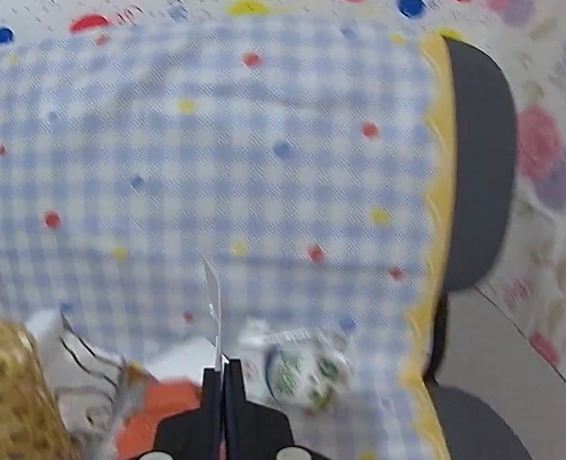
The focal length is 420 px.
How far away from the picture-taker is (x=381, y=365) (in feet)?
1.39

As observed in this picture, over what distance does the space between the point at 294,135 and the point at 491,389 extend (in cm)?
56.3

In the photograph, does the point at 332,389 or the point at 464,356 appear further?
the point at 464,356

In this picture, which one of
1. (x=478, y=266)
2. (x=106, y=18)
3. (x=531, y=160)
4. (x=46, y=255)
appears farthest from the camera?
(x=531, y=160)

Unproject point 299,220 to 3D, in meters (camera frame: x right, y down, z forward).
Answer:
(0.015, -0.009, 0.386)

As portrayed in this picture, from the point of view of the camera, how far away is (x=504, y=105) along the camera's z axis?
0.38m

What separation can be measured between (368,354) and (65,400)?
0.999 ft

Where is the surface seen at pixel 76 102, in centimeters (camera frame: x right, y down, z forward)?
(-18.5, -12.3, 34.4)

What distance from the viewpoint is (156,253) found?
0.38 meters

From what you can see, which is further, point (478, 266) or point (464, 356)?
point (464, 356)

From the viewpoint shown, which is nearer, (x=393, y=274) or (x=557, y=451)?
(x=393, y=274)

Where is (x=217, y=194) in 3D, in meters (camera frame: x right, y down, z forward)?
(-0.059, -0.032, 0.375)

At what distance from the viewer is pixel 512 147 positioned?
0.38 meters

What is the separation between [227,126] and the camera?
1.208 ft

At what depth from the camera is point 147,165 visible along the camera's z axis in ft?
1.19

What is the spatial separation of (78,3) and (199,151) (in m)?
0.29

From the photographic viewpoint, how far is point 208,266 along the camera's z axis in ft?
1.27

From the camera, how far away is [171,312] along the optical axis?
1.308 ft

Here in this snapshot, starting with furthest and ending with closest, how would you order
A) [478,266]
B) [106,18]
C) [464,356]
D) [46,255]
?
[464,356] > [106,18] > [478,266] > [46,255]

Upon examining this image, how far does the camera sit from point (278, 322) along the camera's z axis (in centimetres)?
38.3

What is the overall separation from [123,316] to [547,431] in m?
0.61

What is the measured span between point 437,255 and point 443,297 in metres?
0.05

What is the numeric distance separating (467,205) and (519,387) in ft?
1.26
